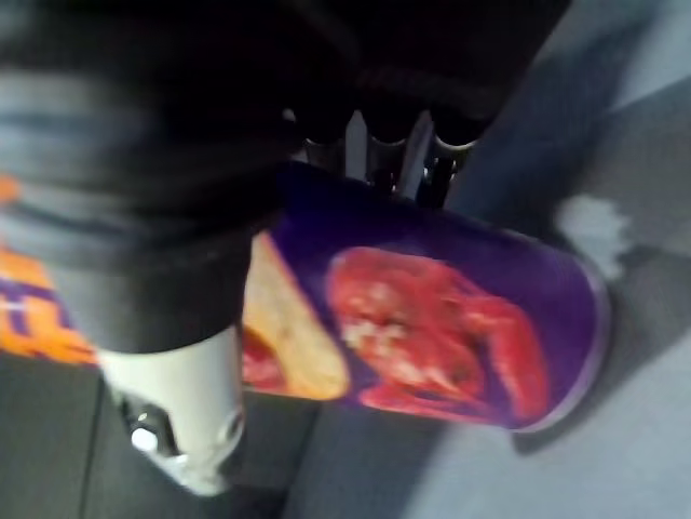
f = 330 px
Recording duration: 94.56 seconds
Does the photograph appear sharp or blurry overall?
The photograph appears blurry overall.
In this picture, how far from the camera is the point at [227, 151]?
about 0.05m
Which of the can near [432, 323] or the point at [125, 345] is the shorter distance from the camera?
the point at [125, 345]
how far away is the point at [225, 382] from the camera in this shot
about 0.07m
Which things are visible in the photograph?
A printed cylindrical container, black and white gripper parts, and grey surfaces are visible.
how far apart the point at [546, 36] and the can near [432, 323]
about 0.07m
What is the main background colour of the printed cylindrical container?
Dark purple
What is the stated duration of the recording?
The stated duration of the recording is 94.56 seconds.
